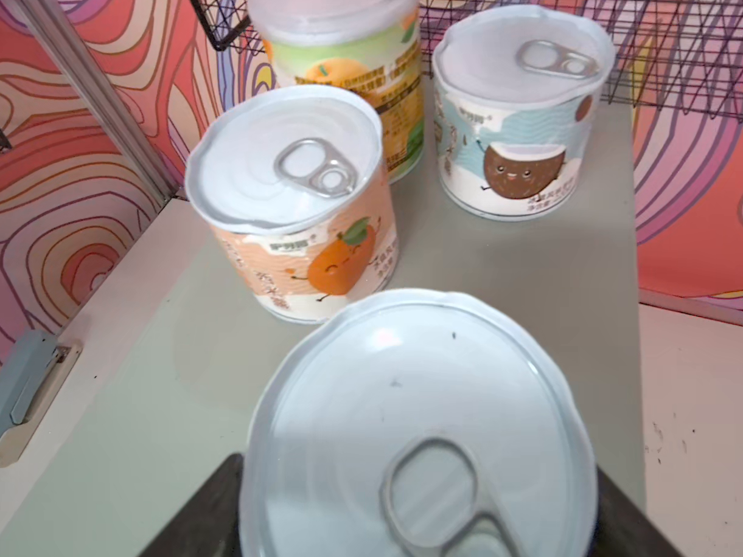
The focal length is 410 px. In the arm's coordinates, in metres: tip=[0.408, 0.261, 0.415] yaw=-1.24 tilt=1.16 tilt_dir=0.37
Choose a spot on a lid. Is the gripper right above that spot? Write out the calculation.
Lid: pixel (409, 396)
Spot straight below the gripper: (395, 476)
Gap right in the picture: about 0.005 m
Gap up in the picture: about 0.011 m
Picture right, in the arm's axes = (cos(yaw), sin(yaw)) = (cos(-1.24), sin(-1.24)) = (0.325, -0.946)
Picture up, in the arm's axes = (-sin(yaw), cos(yaw)) = (0.946, 0.325)
Move = gap right * picture right + gap up * picture up = 0.005 * (0.325, -0.946) + 0.011 * (0.946, 0.325) = (0.012, -0.001) m
Target = tip + move = (0.408, 0.261) + (0.012, -0.001) = (0.420, 0.260) m
Distance to move = sqrt(0.012^2 + (-0.001)^2) = 0.012 m
Lined up (within 0.02 m)? 0.012 < 0.02, so yes
